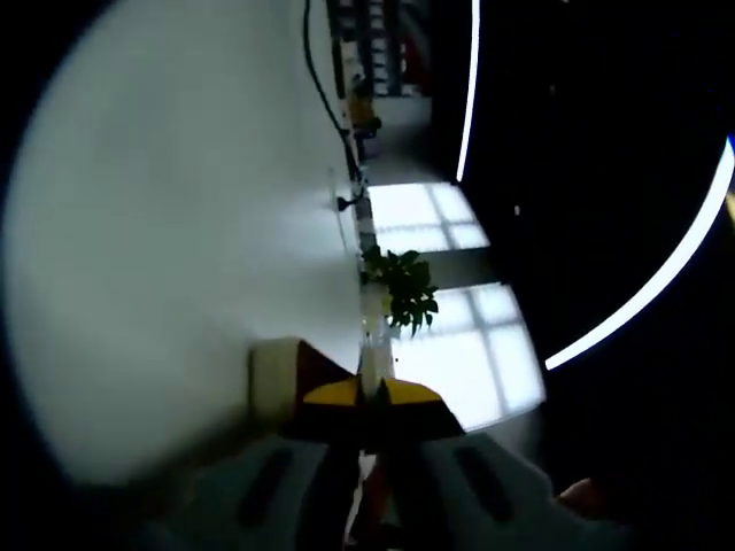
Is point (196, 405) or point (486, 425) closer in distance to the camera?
point (196, 405)

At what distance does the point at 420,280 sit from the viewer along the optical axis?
1.120 metres

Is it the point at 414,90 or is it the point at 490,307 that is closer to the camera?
the point at 490,307

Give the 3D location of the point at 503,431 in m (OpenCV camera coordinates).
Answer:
(1.446, 1.775, 1.951)

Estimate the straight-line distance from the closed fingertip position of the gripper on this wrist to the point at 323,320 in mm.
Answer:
264

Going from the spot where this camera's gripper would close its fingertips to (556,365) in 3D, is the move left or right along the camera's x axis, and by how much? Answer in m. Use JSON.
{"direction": "right", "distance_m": 1.896}

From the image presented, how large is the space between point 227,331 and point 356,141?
3.243 m

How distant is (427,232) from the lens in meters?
3.625

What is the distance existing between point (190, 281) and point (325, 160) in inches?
22.02

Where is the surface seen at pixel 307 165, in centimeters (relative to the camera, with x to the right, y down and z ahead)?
(-11.1, -17.6, 36.0)

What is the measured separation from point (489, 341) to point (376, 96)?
4564mm

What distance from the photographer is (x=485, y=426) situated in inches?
79.56

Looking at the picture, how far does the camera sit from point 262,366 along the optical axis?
136 millimetres

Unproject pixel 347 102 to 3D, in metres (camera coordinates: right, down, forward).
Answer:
(-0.308, -1.967, 2.280)

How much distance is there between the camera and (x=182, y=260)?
88 millimetres

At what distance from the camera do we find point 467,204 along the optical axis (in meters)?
3.935

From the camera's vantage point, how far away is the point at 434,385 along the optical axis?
2377 millimetres

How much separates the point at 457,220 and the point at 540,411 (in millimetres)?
3112

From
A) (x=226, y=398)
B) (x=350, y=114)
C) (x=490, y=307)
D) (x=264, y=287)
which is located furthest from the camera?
(x=490, y=307)

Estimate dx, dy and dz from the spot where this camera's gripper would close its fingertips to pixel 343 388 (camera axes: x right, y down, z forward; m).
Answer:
(-0.011, 0.003, -0.024)

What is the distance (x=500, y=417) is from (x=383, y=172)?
4515 mm

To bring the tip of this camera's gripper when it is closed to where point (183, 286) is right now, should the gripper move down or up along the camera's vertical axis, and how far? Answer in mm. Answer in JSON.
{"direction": "up", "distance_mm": 44}

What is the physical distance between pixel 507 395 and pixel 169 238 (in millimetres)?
3025

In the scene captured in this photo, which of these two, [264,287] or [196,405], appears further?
[264,287]

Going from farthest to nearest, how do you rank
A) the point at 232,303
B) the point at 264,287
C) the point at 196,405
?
the point at 264,287
the point at 232,303
the point at 196,405

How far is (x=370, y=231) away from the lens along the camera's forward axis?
3564 millimetres

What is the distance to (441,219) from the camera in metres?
3.761
